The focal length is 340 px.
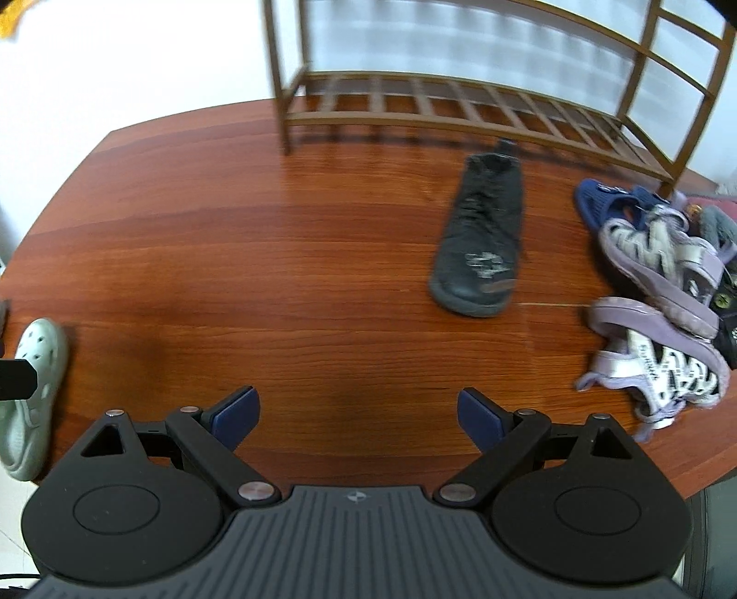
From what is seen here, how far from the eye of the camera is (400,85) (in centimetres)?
54.4

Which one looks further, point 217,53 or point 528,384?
point 217,53

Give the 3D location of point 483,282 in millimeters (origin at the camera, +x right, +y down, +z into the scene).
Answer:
(108, -22, 283)

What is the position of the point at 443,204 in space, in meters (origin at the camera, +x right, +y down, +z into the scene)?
(0.101, -0.123, 0.387)

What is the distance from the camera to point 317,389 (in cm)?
26.5

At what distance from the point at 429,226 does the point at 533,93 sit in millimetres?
447

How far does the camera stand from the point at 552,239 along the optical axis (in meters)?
0.360

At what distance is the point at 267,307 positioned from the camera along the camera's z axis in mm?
308

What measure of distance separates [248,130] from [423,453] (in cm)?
54.1

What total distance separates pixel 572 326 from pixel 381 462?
22.8 cm

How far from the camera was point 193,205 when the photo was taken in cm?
39.4

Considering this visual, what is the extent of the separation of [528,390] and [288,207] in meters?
0.320

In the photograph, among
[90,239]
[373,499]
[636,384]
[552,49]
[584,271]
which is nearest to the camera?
[373,499]

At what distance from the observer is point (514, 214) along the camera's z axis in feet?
0.983

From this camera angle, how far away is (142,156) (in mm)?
484

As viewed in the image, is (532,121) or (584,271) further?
(532,121)

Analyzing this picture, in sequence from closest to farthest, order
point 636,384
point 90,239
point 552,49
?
point 636,384 → point 90,239 → point 552,49

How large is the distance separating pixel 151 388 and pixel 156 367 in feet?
0.069

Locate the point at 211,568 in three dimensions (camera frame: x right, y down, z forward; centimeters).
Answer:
(-2.1, 3.7, 3.5)

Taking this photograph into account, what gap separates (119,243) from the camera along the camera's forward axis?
0.361m

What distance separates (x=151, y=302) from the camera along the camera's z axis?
1.019 feet

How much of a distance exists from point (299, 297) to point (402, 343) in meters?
0.103
